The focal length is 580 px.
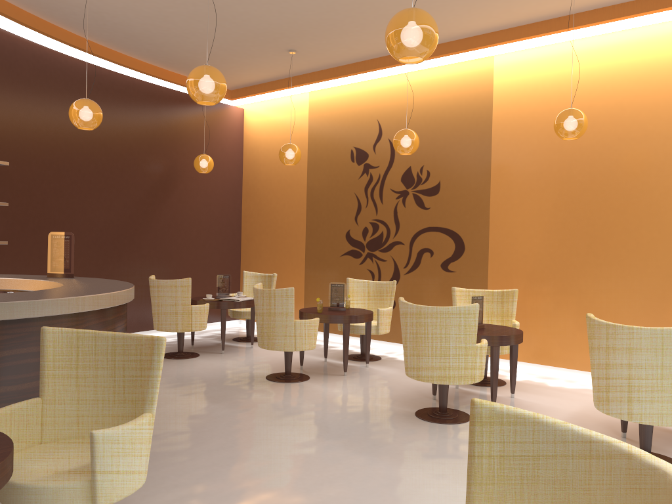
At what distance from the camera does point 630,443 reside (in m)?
4.44

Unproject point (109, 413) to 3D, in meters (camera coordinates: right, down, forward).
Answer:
(-1.14, 0.81, 2.93)

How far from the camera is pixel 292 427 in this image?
15.2 feet

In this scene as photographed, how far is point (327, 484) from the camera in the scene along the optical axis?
354cm

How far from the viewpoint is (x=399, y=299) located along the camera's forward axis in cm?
502

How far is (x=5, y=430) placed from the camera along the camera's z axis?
2.64 metres

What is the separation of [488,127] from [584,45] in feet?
4.55

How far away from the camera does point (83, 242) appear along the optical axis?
7741 millimetres

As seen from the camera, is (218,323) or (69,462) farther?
(218,323)

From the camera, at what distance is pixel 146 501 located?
3257 millimetres

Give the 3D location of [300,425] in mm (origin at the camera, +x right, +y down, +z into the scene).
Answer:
(-288, 1396, 4679)

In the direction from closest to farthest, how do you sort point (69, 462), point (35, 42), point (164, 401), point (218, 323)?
point (69, 462) < point (164, 401) < point (35, 42) < point (218, 323)

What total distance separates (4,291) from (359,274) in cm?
476

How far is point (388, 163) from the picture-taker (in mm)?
8268

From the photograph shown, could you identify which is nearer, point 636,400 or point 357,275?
point 636,400

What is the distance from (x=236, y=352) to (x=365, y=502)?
4.68 metres

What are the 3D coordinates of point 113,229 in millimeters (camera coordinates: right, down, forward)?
(-3123, -317, 8159)

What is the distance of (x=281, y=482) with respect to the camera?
3.56 meters

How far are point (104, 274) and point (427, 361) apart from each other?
204 inches

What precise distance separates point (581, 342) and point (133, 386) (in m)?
5.32

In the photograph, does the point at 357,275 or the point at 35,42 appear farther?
the point at 357,275

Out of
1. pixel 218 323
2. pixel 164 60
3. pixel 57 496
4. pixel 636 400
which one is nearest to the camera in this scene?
pixel 57 496

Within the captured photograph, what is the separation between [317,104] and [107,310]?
5936 mm
